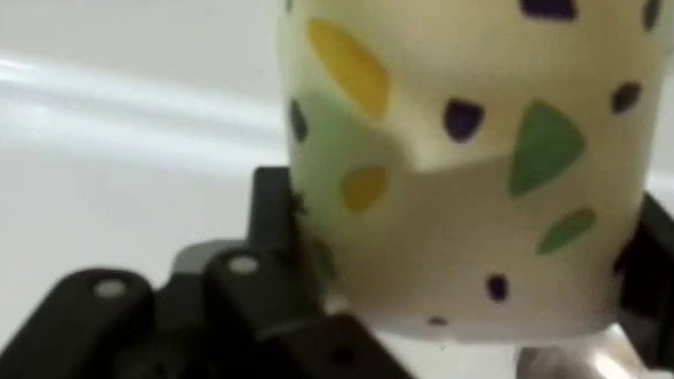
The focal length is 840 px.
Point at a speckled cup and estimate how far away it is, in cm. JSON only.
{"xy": [493, 47], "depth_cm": 12.6}
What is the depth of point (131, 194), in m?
0.254
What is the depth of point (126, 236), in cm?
25.6
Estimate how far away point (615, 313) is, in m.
0.148
